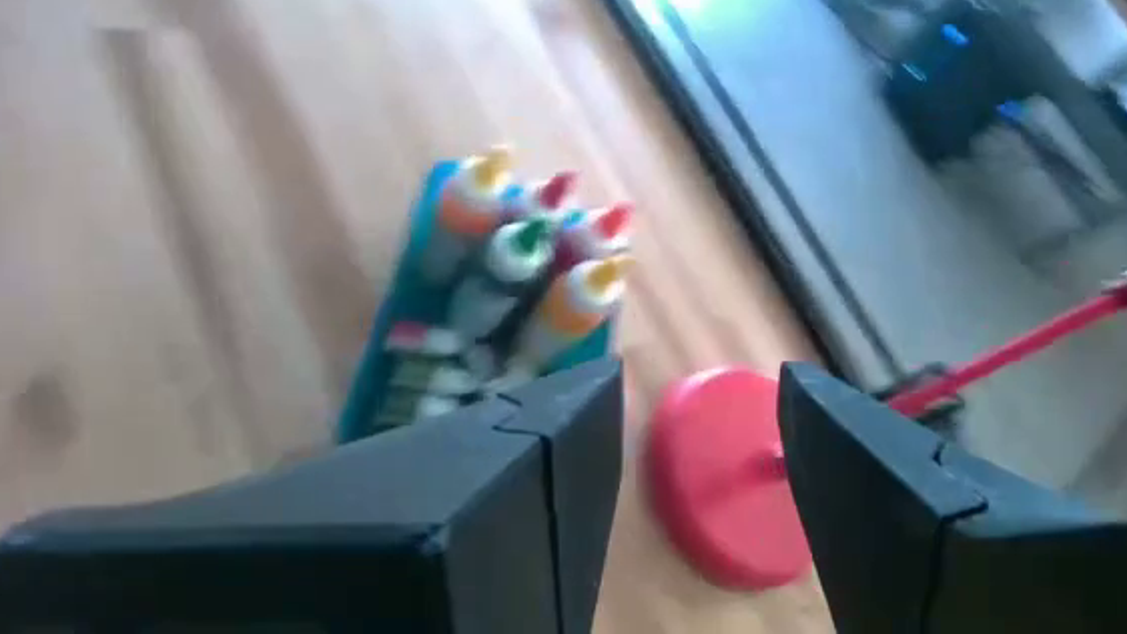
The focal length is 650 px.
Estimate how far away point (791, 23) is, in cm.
288.4
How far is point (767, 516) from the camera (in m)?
0.428
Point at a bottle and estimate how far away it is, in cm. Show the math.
Location: (468, 209)
Edges: (444, 283), (486, 153)
Apparent size = √((486 - 444)² + (283 - 153)²) = 137 px
Physical size ≈ 7.5 cm
Distance from the camera = focal length × physical size / apparent size = 650 × 7.5 / 137 = 35.6 cm
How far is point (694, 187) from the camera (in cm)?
59.6
